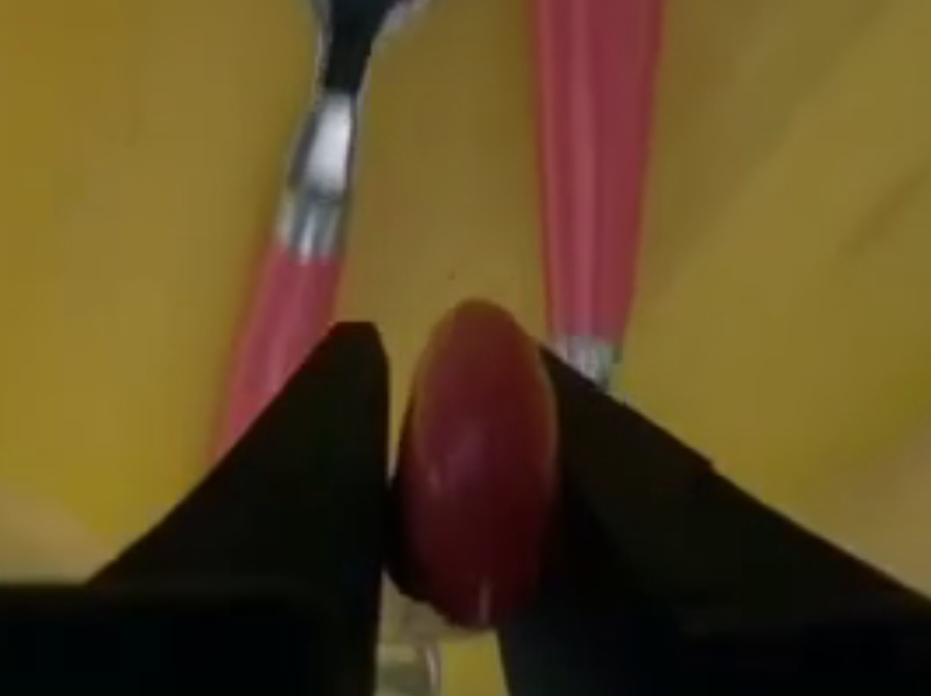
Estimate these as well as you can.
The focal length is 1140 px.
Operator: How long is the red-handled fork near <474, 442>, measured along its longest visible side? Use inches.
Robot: approximately 1.0 in
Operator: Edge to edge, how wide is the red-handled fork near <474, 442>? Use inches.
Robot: approximately 0.4 in
